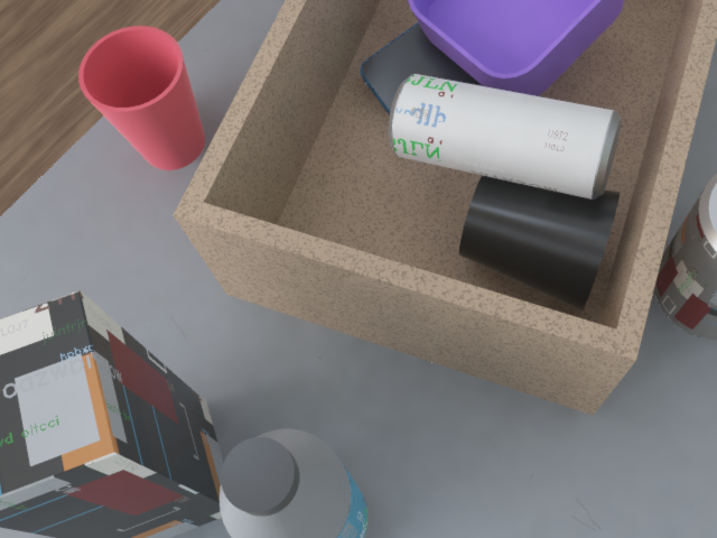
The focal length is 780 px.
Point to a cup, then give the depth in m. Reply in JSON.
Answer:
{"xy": [139, 80], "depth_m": 0.573}

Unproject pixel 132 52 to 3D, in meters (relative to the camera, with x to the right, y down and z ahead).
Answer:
(-0.158, -0.152, 0.552)

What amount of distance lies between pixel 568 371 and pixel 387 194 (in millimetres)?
199

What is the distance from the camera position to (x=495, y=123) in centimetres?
45.2

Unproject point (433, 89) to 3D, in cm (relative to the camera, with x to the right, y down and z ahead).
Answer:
(4.5, -10.9, 47.1)

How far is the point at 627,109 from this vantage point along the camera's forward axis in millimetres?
576

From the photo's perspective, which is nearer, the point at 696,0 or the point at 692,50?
the point at 692,50

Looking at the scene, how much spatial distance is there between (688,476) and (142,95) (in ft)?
1.503

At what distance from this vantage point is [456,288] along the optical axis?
407mm

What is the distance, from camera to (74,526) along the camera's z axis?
0.383 m

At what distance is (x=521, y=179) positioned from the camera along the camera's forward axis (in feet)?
1.524

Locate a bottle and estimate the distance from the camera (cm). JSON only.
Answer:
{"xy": [289, 490], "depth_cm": 31.2}

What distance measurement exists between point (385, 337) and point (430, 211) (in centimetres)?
10.7

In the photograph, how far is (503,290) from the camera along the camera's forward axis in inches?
20.78

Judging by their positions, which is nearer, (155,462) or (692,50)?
(155,462)

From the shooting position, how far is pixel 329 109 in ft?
1.971

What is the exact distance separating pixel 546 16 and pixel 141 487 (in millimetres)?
407

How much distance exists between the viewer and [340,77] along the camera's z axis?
60.1cm

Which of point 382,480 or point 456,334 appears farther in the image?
point 382,480
